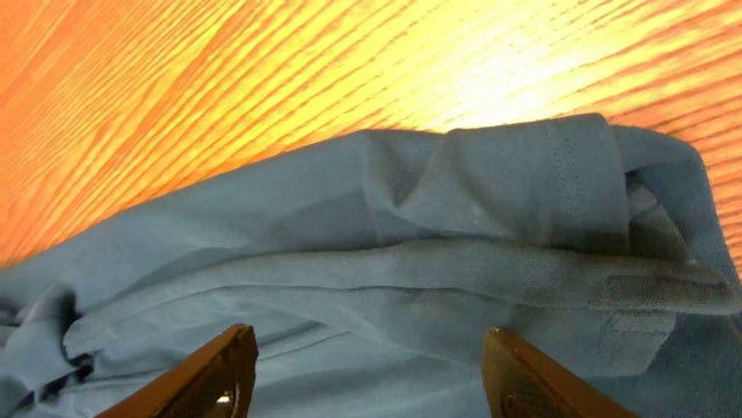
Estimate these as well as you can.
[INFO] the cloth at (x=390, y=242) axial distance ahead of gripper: 106 millimeters.
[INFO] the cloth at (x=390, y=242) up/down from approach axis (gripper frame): Down 31 millimeters.
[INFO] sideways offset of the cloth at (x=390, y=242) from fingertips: Right 11 millimeters.
